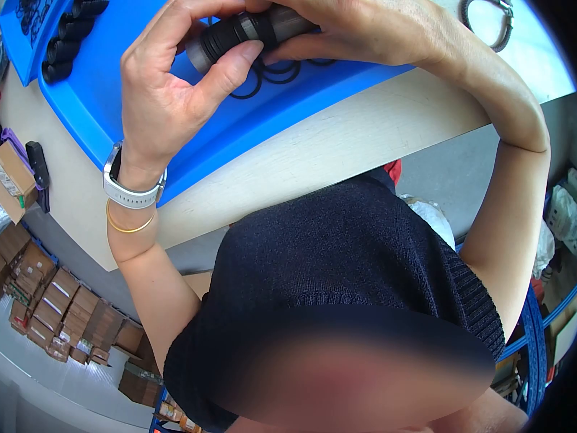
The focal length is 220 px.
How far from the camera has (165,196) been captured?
229 millimetres

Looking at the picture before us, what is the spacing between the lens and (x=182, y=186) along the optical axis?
0.22m

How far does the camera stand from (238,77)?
0.347ft

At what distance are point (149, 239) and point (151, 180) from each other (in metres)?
0.15

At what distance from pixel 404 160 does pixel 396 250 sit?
997 mm

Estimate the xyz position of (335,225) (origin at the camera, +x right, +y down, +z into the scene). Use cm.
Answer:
(4.5, 0.9, 20.7)

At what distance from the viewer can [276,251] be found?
8.31 inches

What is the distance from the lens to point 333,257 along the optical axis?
0.19 m

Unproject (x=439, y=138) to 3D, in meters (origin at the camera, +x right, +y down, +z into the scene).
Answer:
(0.169, -0.082, 0.191)

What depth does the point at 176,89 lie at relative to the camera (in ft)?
0.34

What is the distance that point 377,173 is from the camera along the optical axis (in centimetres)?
37.0

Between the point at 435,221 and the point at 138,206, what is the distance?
1203mm

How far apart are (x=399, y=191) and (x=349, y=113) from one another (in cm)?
102.9

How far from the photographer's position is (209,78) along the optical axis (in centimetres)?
10.2

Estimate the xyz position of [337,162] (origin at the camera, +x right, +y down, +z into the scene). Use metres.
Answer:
(0.053, -0.057, 0.226)

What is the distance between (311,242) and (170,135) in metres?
0.15

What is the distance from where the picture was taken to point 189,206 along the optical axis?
28.3 cm
